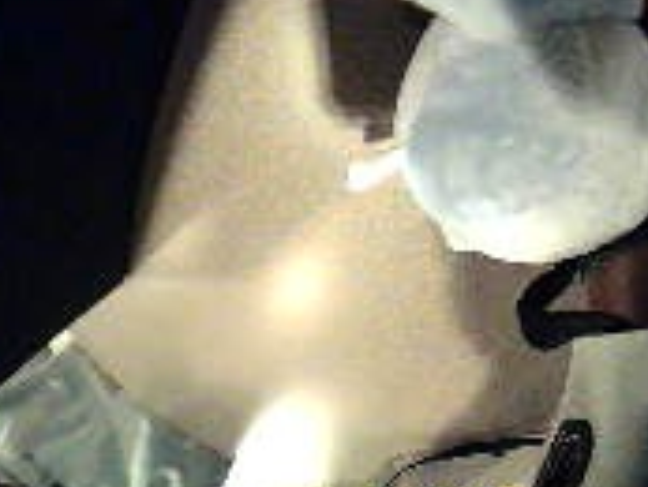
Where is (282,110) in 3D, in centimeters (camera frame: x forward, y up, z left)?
(8.0, 4.0, 1.2)

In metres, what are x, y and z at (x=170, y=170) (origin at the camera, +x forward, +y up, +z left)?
(0.102, 0.026, 0.060)

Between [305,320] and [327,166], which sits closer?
[327,166]

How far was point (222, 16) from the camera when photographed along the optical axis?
0.066 metres

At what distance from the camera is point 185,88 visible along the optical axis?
0.266 feet

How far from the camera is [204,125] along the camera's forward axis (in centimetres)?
8.8

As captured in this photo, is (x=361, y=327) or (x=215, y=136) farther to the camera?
(x=361, y=327)

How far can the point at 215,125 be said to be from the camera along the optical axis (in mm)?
87

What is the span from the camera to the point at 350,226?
0.324 feet

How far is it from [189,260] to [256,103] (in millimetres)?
82

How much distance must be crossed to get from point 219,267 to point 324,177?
66 mm

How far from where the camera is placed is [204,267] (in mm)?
128

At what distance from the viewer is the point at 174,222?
0.117 m

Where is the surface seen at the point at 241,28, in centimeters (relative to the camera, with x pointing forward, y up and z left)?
(6.7, 6.2, 2.4)

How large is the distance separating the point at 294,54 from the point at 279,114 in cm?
1.9

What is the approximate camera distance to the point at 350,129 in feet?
0.262

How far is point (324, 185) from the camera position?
0.301 feet

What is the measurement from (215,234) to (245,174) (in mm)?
33

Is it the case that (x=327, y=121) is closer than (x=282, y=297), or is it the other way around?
(x=327, y=121)

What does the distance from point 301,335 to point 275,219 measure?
0.063m

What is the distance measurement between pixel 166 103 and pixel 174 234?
59 mm
